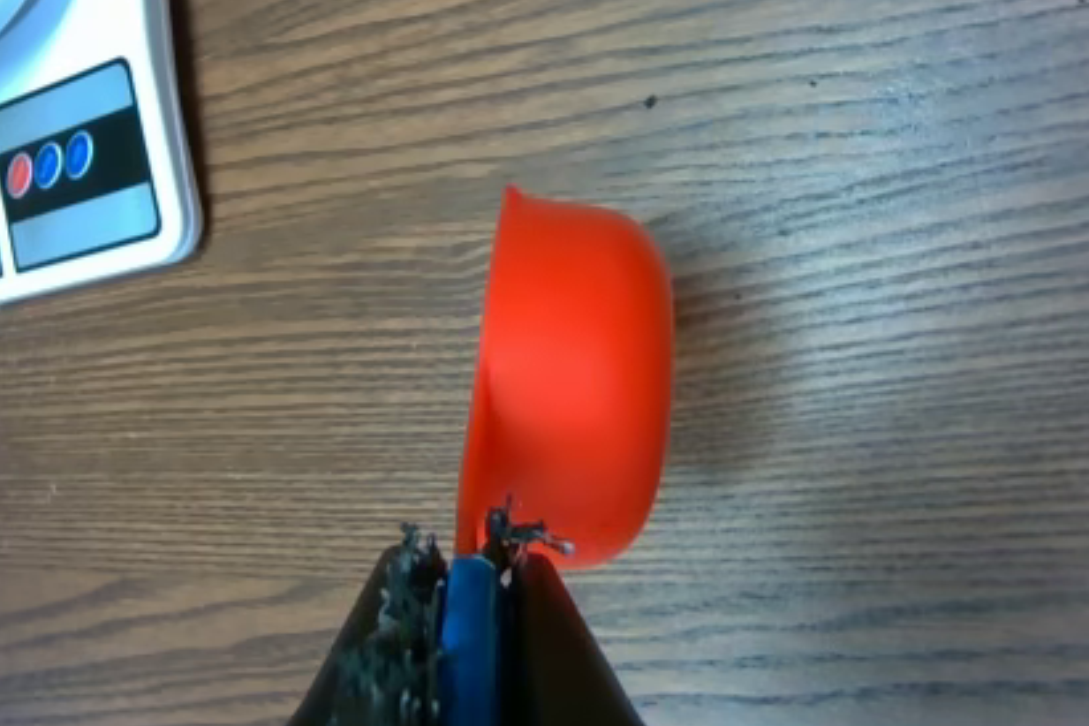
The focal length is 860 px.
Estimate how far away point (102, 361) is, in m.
0.288
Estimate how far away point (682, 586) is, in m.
0.205
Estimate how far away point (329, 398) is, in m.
0.250
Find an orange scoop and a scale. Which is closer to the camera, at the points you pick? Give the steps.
Orange scoop: pixel (568, 427), depth ≈ 12.1 cm
Scale: pixel (27, 194), depth ≈ 28.1 cm
Compare the depths: 12.1 < 28.1
Answer: orange scoop
